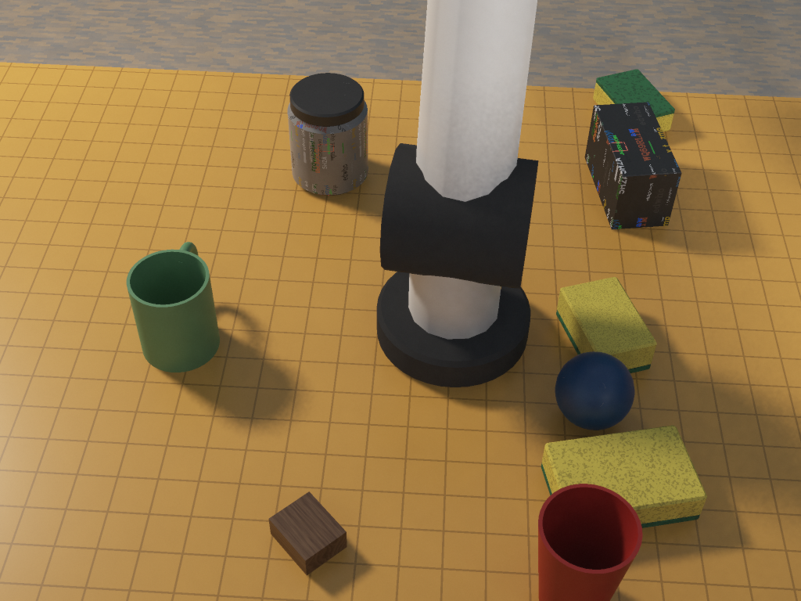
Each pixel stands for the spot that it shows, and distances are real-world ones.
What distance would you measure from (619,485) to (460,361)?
0.17 meters

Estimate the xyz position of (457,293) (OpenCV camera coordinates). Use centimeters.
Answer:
(4.9, -0.6, 90.6)

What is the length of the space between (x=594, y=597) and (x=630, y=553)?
0.04 metres

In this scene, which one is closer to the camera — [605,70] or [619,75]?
[619,75]

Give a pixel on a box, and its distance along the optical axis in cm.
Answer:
(631, 165), 106.2 cm

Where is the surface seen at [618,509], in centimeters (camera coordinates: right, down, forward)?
(15.5, 14.8, 76.4)

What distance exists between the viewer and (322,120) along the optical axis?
105.9 cm

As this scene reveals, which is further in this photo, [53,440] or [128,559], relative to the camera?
[53,440]

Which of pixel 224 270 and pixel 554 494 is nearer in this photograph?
pixel 554 494

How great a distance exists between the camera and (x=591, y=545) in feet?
2.63

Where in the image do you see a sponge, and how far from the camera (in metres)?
(632, 472), 0.856 metres

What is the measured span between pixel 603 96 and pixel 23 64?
0.69m

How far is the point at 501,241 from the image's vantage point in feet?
2.77

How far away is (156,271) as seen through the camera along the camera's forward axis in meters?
0.96

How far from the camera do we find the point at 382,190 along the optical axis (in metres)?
1.14

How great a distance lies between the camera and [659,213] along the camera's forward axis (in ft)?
3.58

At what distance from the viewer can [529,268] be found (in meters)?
1.06

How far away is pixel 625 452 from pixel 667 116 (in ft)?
1.58

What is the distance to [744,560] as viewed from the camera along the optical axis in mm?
838
